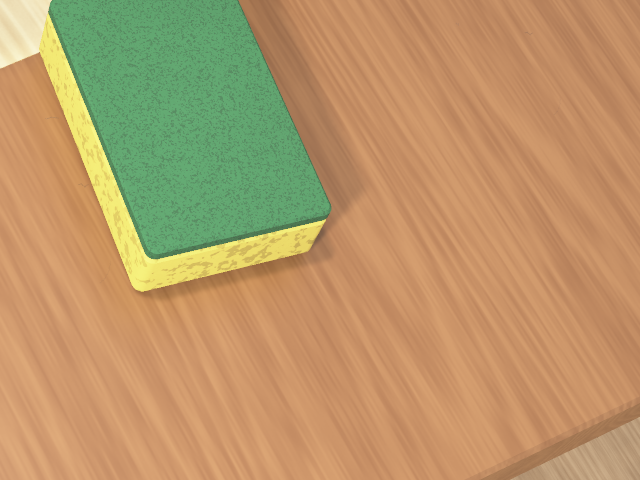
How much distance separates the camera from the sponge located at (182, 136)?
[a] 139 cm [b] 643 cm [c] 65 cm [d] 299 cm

[c] 65 cm

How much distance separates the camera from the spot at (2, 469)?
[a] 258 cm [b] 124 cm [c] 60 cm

[c] 60 cm

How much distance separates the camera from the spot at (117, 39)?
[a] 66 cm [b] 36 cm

[a] 66 cm

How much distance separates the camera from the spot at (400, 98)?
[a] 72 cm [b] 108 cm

[a] 72 cm

